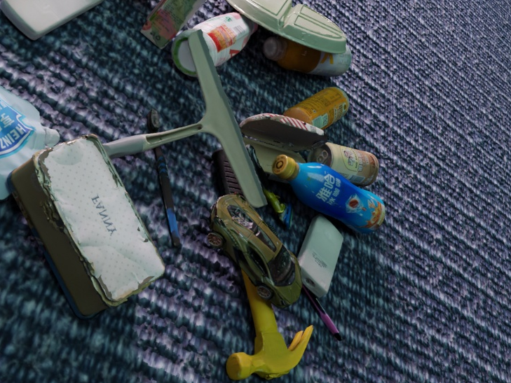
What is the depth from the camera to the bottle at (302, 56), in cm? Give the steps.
Edges: (263, 51), (351, 62)
Actual size across the line of sight ≈ 15.4 cm
Size in pixels = √((351 − 263)² + (62 − 51)²) = 89 px
Focal length ≈ 640 px
Distance = focal length × actual size / size in pixels = 640 × 15.4 / 89 = 110.7 cm
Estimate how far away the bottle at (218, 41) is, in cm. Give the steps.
Edges: (173, 63), (256, 24)
Actual size across the line of sight ≈ 13.9 cm
Size in pixels = √((256 − 173)² + (63 − 24)²) = 92 px
Distance = focal length × actual size / size in pixels = 640 × 13.9 / 92 = 96.7 cm
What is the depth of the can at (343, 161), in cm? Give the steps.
Edges: (314, 146), (377, 177)
Actual size across the line of sight ≈ 11.2 cm
Size in pixels = √((377 − 314)² + (177 − 146)²) = 70 px
Distance = focal length × actual size / size in pixels = 640 × 11.2 / 70 = 102.4 cm
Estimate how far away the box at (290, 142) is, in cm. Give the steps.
Edges: (258, 167), (312, 124)
Actual size across the line of sight ≈ 10.0 cm
Size in pixels = √((312 − 258)² + (167 − 124)²) = 69 px
Distance = focal length × actual size / size in pixels = 640 × 10.0 / 69 = 92.8 cm
